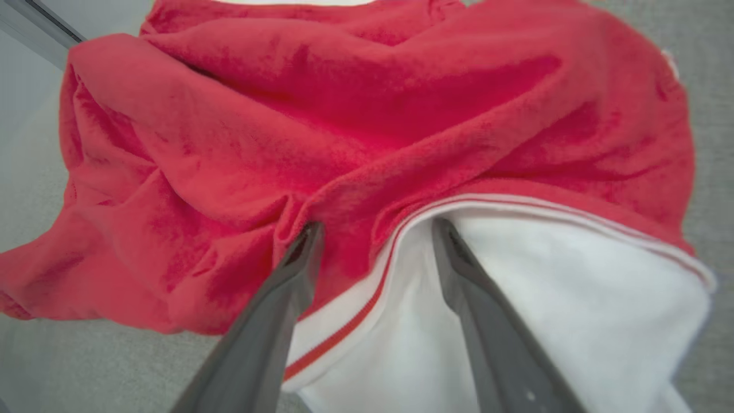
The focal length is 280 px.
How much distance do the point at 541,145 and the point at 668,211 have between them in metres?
0.05

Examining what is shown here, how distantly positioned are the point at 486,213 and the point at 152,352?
0.17 metres

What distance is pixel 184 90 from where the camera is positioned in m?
0.13

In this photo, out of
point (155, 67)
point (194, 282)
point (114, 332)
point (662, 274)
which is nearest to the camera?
point (662, 274)

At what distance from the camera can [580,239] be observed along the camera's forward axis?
8.7cm

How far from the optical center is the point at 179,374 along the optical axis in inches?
5.09

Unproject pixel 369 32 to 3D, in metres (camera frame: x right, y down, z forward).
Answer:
(0.002, -0.092, 0.149)

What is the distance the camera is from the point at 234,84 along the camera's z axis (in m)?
0.13

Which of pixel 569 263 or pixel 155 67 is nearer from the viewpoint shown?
pixel 569 263

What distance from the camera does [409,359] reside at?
95 mm

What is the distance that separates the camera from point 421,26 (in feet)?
0.48

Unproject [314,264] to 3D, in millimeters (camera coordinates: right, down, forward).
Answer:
(-16, 19, 92)

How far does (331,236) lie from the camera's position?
0.11 m

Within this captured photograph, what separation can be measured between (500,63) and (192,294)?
13.2 cm

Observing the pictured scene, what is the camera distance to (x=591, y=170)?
9.4cm

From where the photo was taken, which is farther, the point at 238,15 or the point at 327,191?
the point at 238,15

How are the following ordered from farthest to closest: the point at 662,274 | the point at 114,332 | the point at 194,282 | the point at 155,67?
the point at 114,332 > the point at 155,67 > the point at 194,282 > the point at 662,274

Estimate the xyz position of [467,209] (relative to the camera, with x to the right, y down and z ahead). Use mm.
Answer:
(36, 2, 98)

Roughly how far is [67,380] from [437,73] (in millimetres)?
260

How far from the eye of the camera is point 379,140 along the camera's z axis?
111 millimetres

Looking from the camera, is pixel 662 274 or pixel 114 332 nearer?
pixel 662 274

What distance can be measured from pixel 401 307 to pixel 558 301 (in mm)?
50

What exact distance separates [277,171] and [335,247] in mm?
42
